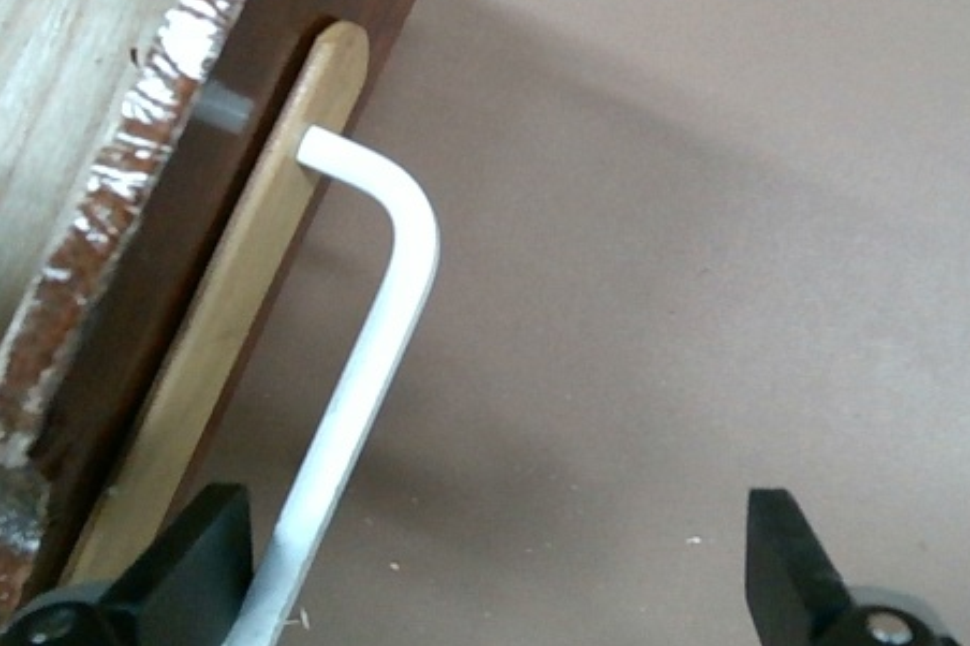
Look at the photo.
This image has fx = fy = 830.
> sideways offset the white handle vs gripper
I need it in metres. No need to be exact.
0.03 metres left.
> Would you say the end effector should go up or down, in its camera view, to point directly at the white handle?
Up.
